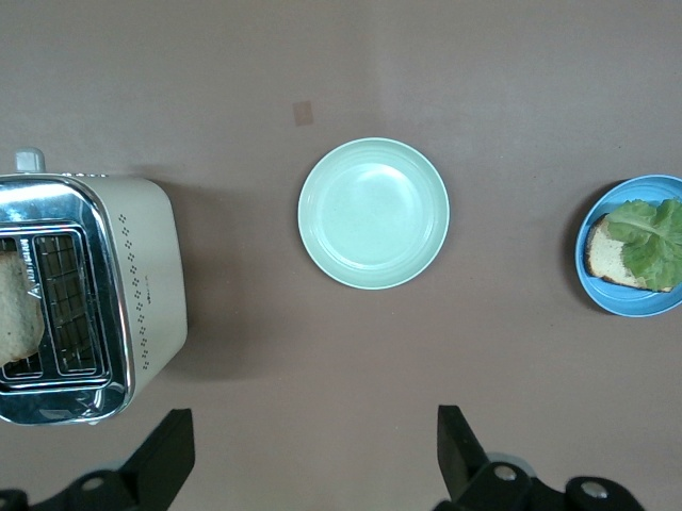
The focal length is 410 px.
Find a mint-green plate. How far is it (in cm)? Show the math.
Position in the image: (373, 204)
Opposite edges: (298, 213), (449, 213)
Size in the image = 449 - 298 = 151 px
Physical size ≈ 19.9 cm
Depth = focal length · physical size / size in the image = 410 · 19.9 / 151 = 54.0 cm
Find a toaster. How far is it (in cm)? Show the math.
Position in the image: (93, 236)
Opposite edges: (93, 174), (93, 422)
Size in the image = 422 - 174 = 248 px
Physical size ≈ 25.1 cm
Depth = focal length · physical size / size in the image = 410 · 25.1 / 248 = 41.5 cm
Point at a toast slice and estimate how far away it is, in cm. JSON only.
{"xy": [604, 265], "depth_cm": 57.1}
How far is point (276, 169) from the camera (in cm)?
55.0
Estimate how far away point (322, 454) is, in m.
0.630
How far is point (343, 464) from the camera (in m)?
0.635
